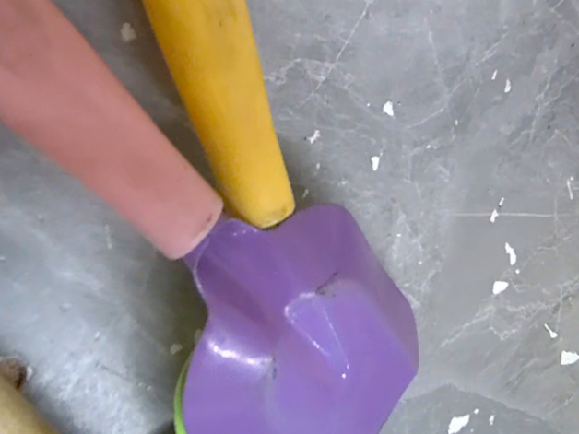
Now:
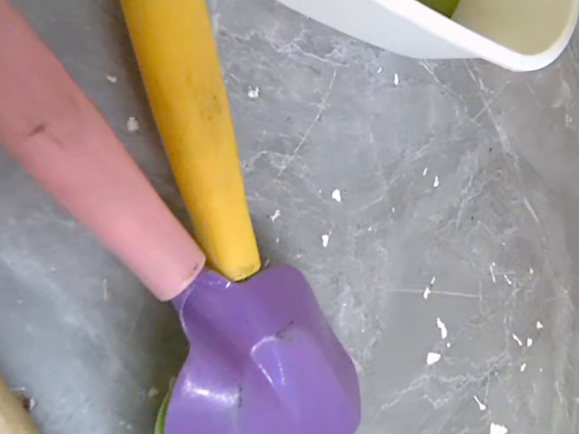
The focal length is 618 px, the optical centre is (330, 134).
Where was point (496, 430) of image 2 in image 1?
[568, 358]
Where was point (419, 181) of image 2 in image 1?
[488, 86]
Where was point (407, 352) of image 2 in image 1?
[470, 283]
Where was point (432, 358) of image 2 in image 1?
[499, 287]
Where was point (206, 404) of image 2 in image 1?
[235, 369]
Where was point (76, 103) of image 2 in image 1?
[33, 11]
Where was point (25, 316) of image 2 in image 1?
[10, 274]
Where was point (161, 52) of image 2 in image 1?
out of view
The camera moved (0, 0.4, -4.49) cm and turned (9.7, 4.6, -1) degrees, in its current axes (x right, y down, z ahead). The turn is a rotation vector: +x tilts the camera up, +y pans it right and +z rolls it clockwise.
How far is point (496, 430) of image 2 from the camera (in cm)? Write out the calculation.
In image 1: (568, 358)
Lens distortion: small, but non-square pixels can throw off triangulation
Estimated depth ≈ 32.8 cm
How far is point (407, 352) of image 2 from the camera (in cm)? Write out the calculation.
In image 1: (470, 283)
Lens distortion: small, but non-square pixels can throw off triangulation
Estimated depth ≈ 28.3 cm
